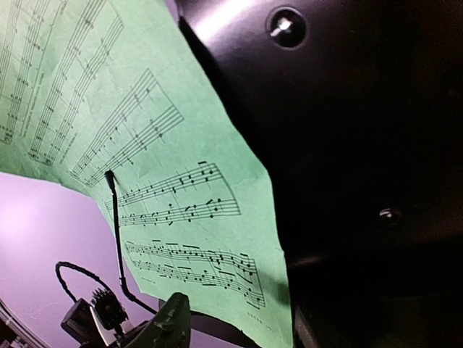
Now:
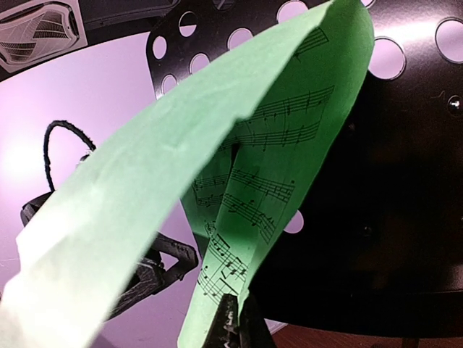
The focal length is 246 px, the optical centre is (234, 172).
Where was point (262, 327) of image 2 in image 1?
on the gripper
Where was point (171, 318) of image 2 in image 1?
hidden
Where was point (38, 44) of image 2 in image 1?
out of view
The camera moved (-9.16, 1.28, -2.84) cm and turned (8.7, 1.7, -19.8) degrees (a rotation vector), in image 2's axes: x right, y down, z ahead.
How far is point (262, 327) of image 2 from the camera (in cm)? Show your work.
In image 1: it moves with the camera, so can't triangulate
Depth ≈ 6.5 cm
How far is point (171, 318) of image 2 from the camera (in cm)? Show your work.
In image 1: hidden, so can't triangulate
Depth ≈ 57.9 cm
